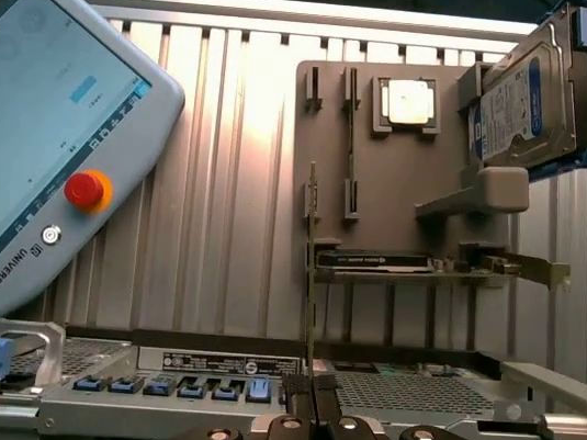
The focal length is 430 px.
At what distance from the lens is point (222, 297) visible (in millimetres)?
400

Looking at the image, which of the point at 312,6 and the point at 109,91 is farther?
the point at 312,6

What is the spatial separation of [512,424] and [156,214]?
328mm

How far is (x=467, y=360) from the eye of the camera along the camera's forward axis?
39.2 cm

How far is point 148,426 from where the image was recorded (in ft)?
0.757

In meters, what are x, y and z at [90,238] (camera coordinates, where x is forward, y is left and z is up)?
(0.378, 0.179, -0.016)

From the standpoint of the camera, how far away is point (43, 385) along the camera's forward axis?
25.0cm

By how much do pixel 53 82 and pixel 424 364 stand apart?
0.416 meters

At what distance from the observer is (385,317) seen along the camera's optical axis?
1.345 feet

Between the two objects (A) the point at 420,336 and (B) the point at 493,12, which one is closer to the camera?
(A) the point at 420,336

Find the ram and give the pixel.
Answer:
(311, 271)

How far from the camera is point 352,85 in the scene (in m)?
0.399

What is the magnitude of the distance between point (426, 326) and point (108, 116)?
0.351 meters

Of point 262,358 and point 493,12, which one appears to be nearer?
point 262,358

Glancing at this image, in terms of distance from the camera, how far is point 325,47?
17.38 inches

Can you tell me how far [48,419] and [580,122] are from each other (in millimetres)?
361

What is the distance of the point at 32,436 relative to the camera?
0.759 feet

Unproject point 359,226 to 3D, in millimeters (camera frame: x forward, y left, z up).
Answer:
(408, -62, -6)
